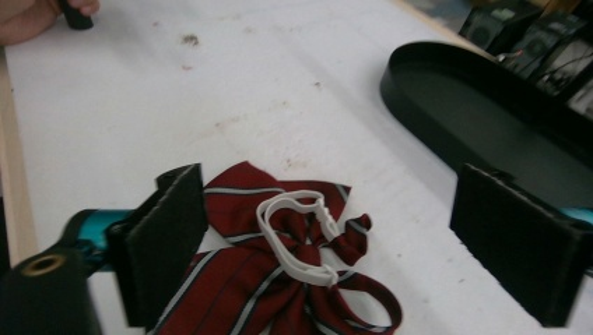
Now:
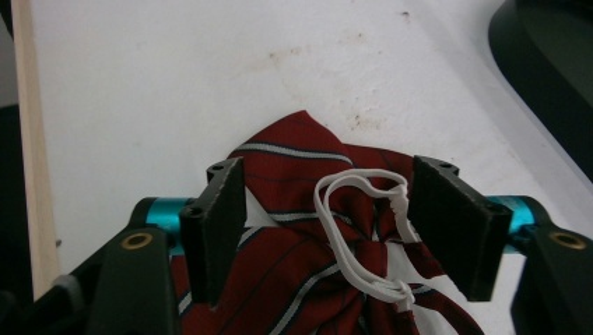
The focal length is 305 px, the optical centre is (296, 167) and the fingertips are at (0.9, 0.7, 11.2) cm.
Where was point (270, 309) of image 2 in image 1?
[232, 310]
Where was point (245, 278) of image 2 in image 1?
[209, 289]
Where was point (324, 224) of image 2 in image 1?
[266, 236]
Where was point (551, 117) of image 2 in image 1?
[431, 143]
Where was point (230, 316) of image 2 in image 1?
[198, 323]
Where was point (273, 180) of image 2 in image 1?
[226, 213]
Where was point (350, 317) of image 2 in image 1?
[296, 305]
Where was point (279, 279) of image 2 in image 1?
[236, 287]
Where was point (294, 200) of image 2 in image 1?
[243, 225]
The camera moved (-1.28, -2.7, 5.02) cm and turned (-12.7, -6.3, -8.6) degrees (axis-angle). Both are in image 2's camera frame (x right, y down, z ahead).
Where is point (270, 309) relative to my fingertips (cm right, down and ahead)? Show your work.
Match in image 1: (232, 310)
Lens distortion: small
Without the rotation = (232, 310) rotated by (12.7, 6.3, 8.6) degrees = (256, 225)
Parallax in y = 225 − 309 = -84 px
Pixels from centre = 225 − 167 = 58 px
Depth = (focal length × move down − pixels from centre × move ahead) ÷ parallax = (305 × (-2.7) − 58 × 5.02) ÷ (-84) = (-823.5 − 291.16) ÷ (-84) = -1114.66 ÷ (-84) = 13.3 cm
Right of the camera = (x − centre x) × depth ÷ focal length = (270 − 296) × 13.3 ÷ 305 = -1.1 cm
Down from the camera = (y − centre y) × depth ÷ focal length = (309 − 167) × 13.3 ÷ 305 = 6.2 cm
From the fingertips = (right, down, depth) − fingertips = (-1.1, 6.2, 13.3) − (0.9, 0.7, 11.2) = (-2.0, 5.5, 2.1) cm
Between the fingers? no
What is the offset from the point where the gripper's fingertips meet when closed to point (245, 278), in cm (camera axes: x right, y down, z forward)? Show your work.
Match in image 1: (209, 289)
Lens distortion: small
Without the rotation = (209, 289) rotated by (12.7, 6.3, 8.6) degrees = (237, 203)
Parallax in y = 203 − 278 = -75 px
Pixels from centre = 203 − 167 = 36 px
Depth = (focal length × move down − pixels from centre × move ahead) ÷ parallax = (305 × (-2.7) − 36 × 5.02) ÷ (-75) = (-823.5 − 180.72) ÷ (-75) = -1004.22 ÷ (-75) = 13.4 cm
Right of the camera = (x − centre x) × depth ÷ focal length = (245 − 296) × 13.4 ÷ 305 = -2.2 cm
Down from the camera = (y − centre y) × depth ÷ focal length = (278 − 167) × 13.4 ÷ 305 = 4.9 cm
From the fingertips = (right, down, depth) − fingertips = (-2.2, 4.9, 13.4) − (0.9, 0.7, 11.2) = (-3.1, 4.2, 2.2) cm
Between the fingers? no
